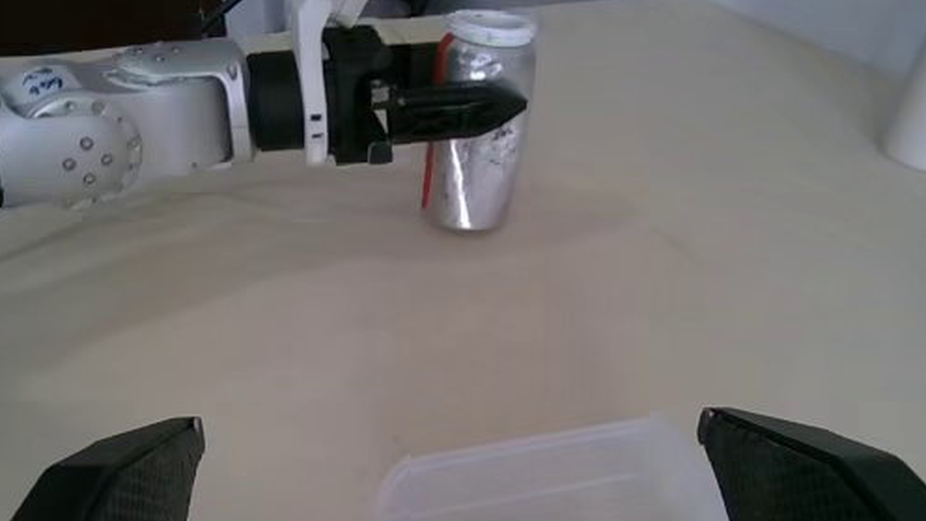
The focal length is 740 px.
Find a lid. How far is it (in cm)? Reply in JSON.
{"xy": [482, 27], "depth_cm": 36.6}
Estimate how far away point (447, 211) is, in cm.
42.3
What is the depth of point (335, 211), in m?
0.443
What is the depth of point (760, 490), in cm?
8.8
